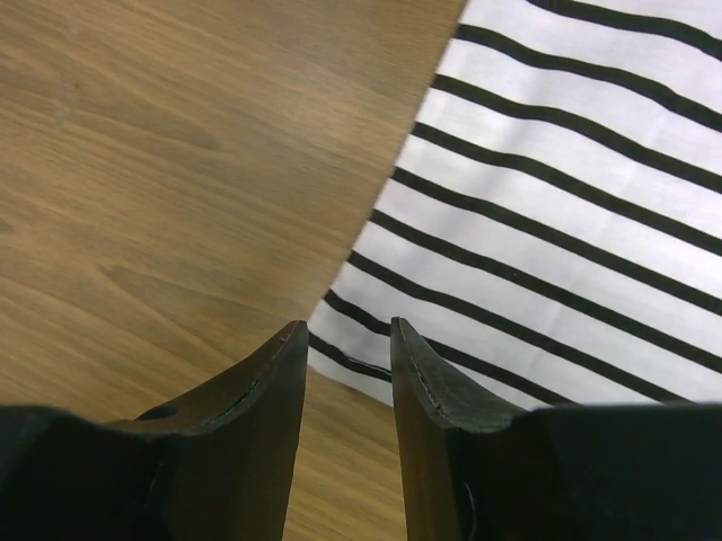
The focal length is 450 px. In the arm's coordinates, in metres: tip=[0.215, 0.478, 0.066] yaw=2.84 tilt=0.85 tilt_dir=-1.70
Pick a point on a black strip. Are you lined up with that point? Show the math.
Black strip: at (650, 89)
Going straight down, the gripper lands at: (367, 317)
Error right in the image: about 0.103 m
Error up in the image: about 0.081 m
Image right, in the arm's axes = (cos(yaw), sin(yaw)) = (cos(2.84), sin(2.84)) = (-0.955, 0.297)
Image up, in the arm's axes = (-sin(yaw), cos(yaw)) = (-0.297, -0.955)
Move = error right * image right + error up * image up = 0.103 * (-0.955, 0.297) + 0.081 * (-0.297, -0.955) = (-0.122, -0.047) m
Target = tip + move = (0.215, 0.478) + (-0.122, -0.047) = (0.093, 0.431) m
Distance to move = sqrt((-0.122)^2 + (-0.047)^2) = 0.131 m
Lined up (within 0.02 m)? 0.131 >= 0.02, so no
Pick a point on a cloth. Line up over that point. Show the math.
Cloth: at (543, 233)
Going straight down, the gripper lands at: (367, 317)
Error right in the image: about 0.068 m
Error up in the image: about 0.033 m
Image right, in the arm's axes = (cos(yaw), sin(yaw)) = (cos(2.84), sin(2.84)) = (-0.955, 0.297)
Image up, in the arm's axes = (-sin(yaw), cos(yaw)) = (-0.297, -0.955)
Move = error right * image right + error up * image up = 0.068 * (-0.955, 0.297) + 0.033 * (-0.297, -0.955) = (-0.075, -0.011) m
Target = tip + move = (0.215, 0.478) + (-0.075, -0.011) = (0.140, 0.467) m
Distance to move = sqrt((-0.075)^2 + (-0.011)^2) = 0.076 m
Lined up to begin with (within 0.02 m)? 0.076 >= 0.02, so no
